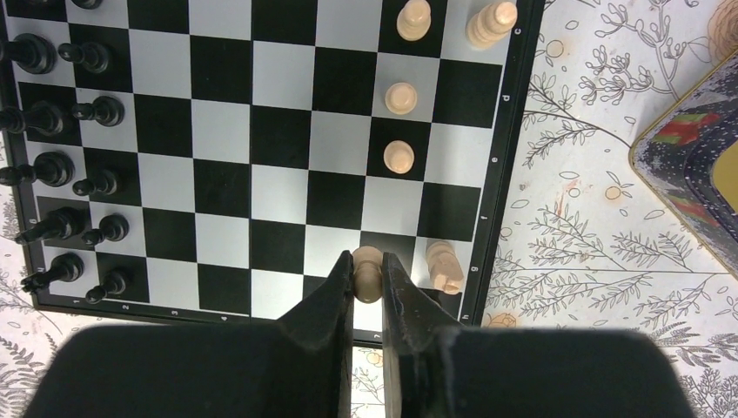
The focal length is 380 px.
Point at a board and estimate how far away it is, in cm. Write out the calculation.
Position in the image: (250, 84)
Opposite edges: (11, 162), (512, 162)
Span in pixels = 512 - 11 = 501 px
Real span ≈ 28.2 cm
Depth = focal length × real span / span in pixels = 380 × 28.2 / 501 = 21.4 cm
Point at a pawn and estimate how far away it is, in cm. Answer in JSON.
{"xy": [111, 231], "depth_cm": 21.2}
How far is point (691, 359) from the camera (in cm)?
24.5
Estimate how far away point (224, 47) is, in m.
0.191
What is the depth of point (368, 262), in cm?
14.6
